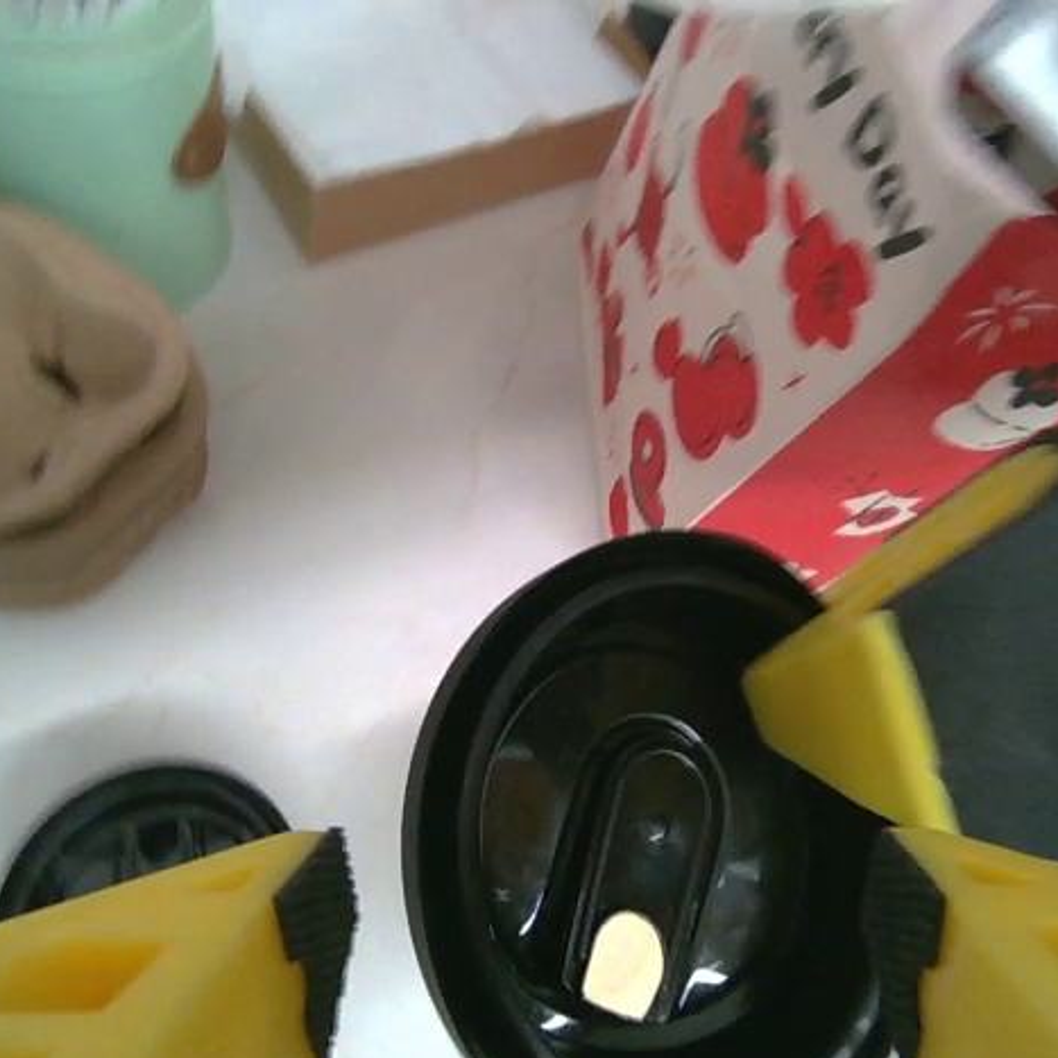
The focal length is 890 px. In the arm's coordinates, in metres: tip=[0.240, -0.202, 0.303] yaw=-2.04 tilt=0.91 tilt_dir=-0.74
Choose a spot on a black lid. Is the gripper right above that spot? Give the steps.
Black lid: at (637, 873)
Where the gripper would land: (498, 893)
Error right in the picture ≈ 0.023 m
Error up in the picture ≈ 0.004 m
Picture right, in the arm's axes = (cos(yaw), sin(yaw)) = (cos(-2.04), sin(-2.04)) = (-0.452, -0.892)
Picture up, in the arm's axes = (-sin(yaw), cos(yaw)) = (0.892, -0.452)
Move = error right · picture right + error up · picture up = 0.023 · (-0.452, -0.892) + 0.004 · (0.892, -0.452) = (-0.007, -0.022) m
Goal = tip + move = (0.240, -0.202) + (-0.007, -0.022) = (0.233, -0.224) m
Distance to move = √((-0.007)² + (-0.022)²) = 0.023 m
Lined up (within 0.02 m)? 0.023 ≥ 0.02, so no
